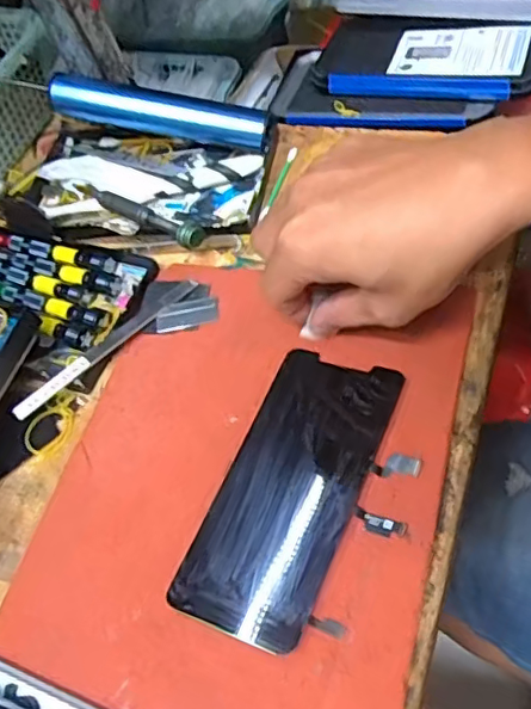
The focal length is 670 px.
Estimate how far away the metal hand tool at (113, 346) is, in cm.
40.4
